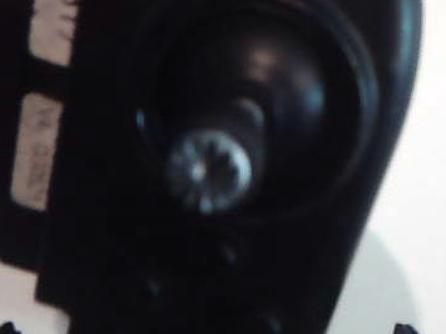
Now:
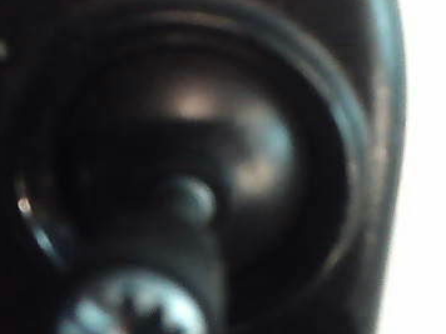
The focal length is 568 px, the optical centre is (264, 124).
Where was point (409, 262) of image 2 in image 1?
[389, 234]
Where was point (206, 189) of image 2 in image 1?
[261, 111]
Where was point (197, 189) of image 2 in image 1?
[255, 110]
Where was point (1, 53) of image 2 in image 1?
out of view
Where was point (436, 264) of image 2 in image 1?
[411, 242]
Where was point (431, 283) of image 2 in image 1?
[403, 257]
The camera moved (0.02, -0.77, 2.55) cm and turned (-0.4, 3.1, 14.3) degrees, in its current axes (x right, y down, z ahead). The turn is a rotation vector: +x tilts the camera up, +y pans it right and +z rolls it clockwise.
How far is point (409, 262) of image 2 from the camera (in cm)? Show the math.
Same point in image 1: (389, 234)
Lens distortion: small
With the camera's turn undone = (389, 234) rotated by (0.4, -3.1, -14.3) degrees = (380, 199)
Disparity in y = 199 - 262 = -63 px
Pixels from centre = 199 - 124 = 75 px
Depth = (focal length × move down - pixels from centre × move ahead) / disparity = (568 × (-0.77) - 75 × 2.55) / (-63) = (-437.36 - 191.25) / (-63) = -628.61 / (-63) = 10.0 cm
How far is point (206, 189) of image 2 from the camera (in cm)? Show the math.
Same point in image 1: (261, 111)
Lens distortion: small
With the camera's turn undone = (261, 111) rotated by (0.4, -3.1, -14.3) degrees = (227, 112)
Disparity in y = 112 - 189 = -77 px
Pixels from centre = 112 - 124 = -12 px
Depth = (focal length × move down - pixels from centre × move ahead) / disparity = (568 × (-0.77) - (-12) × 2.55) / (-77) = (-437.36 - (-30.6)) / (-77) = -406.76 / (-77) = 5.3 cm
